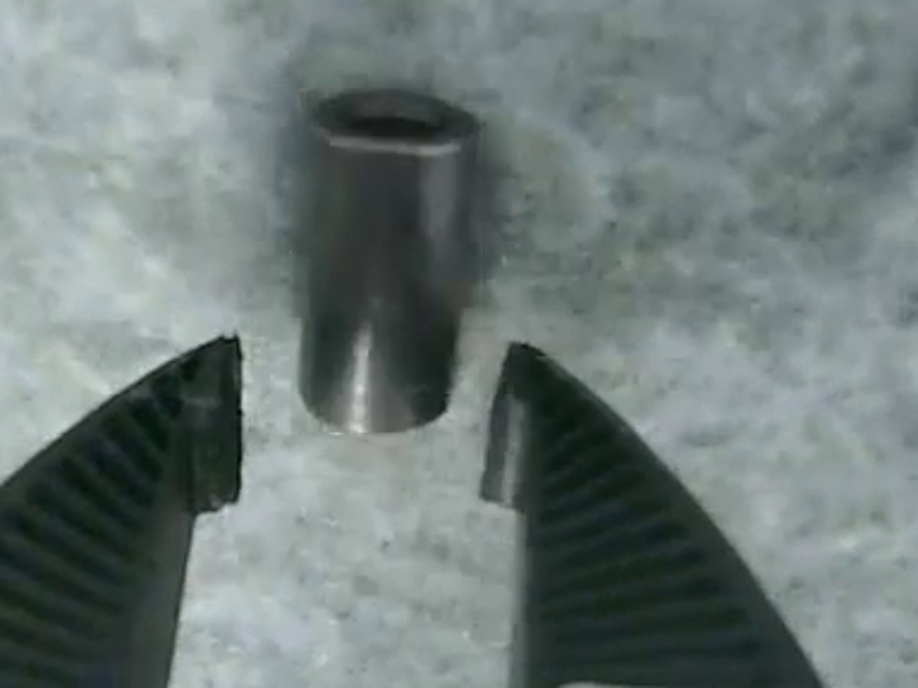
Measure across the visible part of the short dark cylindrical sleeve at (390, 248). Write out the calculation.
Physical size ≈ 3.7 cm
Edges: (386, 431), (394, 92)
Size in pixels = √((394 - 386)² + (431 - 92)²) = 339 px
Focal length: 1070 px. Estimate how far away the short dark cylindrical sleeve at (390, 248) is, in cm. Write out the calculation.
Distance from the camera = focal length × physical size / size in pixels = 1070 × 3.7 / 339 = 11.7 cm
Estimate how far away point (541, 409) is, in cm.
11.6
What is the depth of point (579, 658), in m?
0.084
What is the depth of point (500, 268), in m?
0.127
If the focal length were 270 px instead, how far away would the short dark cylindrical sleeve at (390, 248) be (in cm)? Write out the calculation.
Distance from the camera = focal length × physical size / size in pixels = 270 × 3.7 / 339 = 2.9 cm
